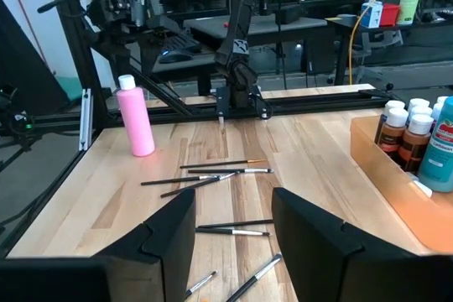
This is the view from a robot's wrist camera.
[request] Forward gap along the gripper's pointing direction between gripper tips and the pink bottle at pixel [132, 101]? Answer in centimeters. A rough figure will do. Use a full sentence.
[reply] Depth-wise, along the approach, the pink bottle at pixel [132, 101] lies in front of the fingers by 41cm.
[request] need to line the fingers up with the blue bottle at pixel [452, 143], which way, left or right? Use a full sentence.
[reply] For alignment with the blue bottle at pixel [452, 143], the direction of travel is right.
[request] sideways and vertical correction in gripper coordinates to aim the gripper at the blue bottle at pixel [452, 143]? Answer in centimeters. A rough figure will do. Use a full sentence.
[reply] The in-plane displacement from the gripper axis to the blue bottle at pixel [452, 143] amounts to 32cm to the right and 7cm down.
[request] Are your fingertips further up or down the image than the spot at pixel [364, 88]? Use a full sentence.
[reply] In the image, the fingertips appear further down.
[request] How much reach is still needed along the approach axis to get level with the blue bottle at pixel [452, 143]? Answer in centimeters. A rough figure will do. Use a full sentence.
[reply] The forward offset of the blue bottle at pixel [452, 143] from the gripper's fingertips along the gripper's axis is 25cm.
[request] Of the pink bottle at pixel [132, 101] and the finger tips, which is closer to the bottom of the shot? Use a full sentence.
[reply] The finger tips are nearer the bottom of the shot than the pink bottle at pixel [132, 101].
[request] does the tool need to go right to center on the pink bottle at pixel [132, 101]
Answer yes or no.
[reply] no
